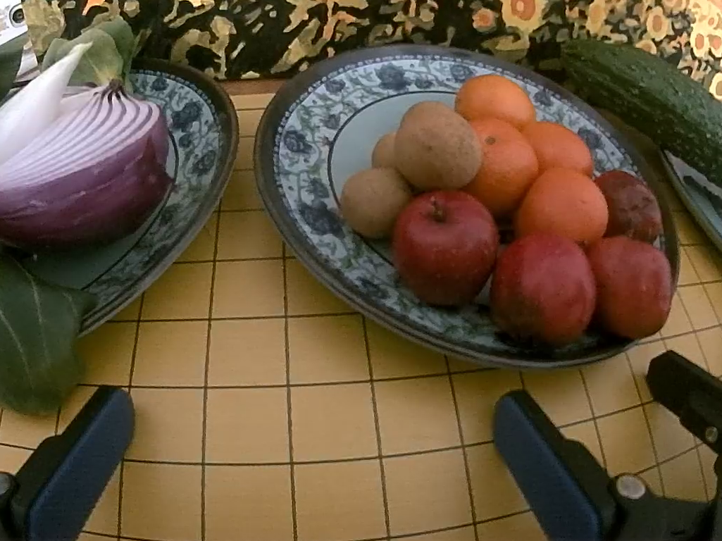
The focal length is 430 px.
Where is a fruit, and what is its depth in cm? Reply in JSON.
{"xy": [445, 238], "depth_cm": 10.9}
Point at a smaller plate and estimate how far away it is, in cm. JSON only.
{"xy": [120, 270], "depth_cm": 13.2}
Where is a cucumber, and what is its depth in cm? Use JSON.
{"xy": [621, 79], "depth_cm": 15.6}
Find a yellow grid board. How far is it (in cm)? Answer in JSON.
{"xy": [313, 521], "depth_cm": 9.7}
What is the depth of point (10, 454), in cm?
10.1
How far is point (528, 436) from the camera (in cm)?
8.4
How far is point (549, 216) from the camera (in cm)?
11.3
